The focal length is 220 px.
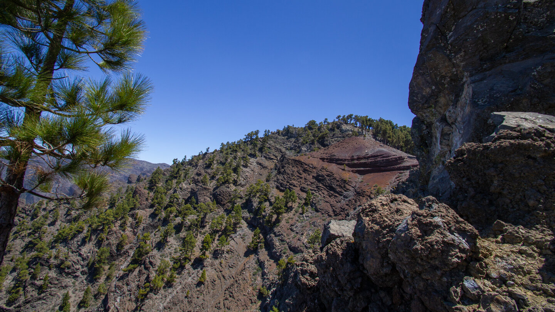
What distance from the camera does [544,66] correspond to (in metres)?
6.27

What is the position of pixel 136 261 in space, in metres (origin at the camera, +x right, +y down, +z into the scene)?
(-23.64, 17.71, 37.03)

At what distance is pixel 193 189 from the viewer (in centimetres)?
5309

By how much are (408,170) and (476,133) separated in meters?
39.3

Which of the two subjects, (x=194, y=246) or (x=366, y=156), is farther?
(x=366, y=156)

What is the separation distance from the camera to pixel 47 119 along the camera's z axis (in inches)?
131

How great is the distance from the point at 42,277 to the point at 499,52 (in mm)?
64037

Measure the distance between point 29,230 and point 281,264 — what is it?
59.6 metres

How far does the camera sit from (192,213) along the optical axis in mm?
43875

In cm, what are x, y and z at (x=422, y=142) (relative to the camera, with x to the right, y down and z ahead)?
(944, -87, 1440)

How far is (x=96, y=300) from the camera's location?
35.8 meters

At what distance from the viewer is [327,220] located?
36969 millimetres

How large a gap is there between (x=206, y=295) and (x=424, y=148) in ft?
106

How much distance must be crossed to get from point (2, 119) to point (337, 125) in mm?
72536

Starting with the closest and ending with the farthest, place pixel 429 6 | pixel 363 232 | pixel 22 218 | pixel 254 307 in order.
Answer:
pixel 363 232, pixel 429 6, pixel 254 307, pixel 22 218

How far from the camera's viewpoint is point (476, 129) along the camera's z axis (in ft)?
22.1

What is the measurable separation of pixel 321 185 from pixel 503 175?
137 feet

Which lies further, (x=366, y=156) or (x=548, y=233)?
(x=366, y=156)

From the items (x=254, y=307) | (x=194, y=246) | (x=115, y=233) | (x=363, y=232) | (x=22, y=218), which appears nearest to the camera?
(x=363, y=232)

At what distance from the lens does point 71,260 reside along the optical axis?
41.5m

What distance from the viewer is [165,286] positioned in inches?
1260

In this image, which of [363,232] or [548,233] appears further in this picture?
[363,232]

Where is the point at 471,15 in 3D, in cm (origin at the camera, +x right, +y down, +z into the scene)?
(791, -573, 900)
